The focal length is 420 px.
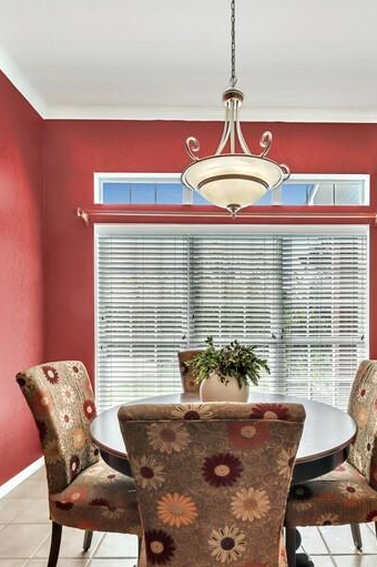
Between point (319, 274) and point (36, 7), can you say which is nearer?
point (36, 7)

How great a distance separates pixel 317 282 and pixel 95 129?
218 centimetres

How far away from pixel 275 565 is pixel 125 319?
2723 millimetres

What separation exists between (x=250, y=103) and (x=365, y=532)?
3.06 metres

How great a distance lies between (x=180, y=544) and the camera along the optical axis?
0.94 m

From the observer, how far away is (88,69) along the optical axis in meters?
3.10

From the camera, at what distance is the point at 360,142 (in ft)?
11.4

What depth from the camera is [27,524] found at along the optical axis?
2.35m

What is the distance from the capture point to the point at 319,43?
273 centimetres

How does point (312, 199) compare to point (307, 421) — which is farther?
point (312, 199)

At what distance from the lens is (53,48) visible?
2.92 metres

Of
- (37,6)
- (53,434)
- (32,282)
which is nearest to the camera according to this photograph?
(53,434)

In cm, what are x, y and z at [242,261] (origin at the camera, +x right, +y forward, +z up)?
(45, 351, 17)

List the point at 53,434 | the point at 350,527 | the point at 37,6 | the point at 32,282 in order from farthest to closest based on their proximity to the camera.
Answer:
the point at 32,282
the point at 37,6
the point at 350,527
the point at 53,434

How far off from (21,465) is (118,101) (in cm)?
281

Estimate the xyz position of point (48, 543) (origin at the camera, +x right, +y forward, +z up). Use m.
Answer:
(-0.72, 2.13, -1.33)

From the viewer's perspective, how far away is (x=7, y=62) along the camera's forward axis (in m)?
3.07

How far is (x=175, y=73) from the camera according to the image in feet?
10.1

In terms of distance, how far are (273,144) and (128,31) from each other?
135 centimetres

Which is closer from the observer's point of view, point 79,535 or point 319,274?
point 79,535

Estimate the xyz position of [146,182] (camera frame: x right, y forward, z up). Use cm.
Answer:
(-33, 364, 82)

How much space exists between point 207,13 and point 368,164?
1711 mm

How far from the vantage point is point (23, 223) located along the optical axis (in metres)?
3.24
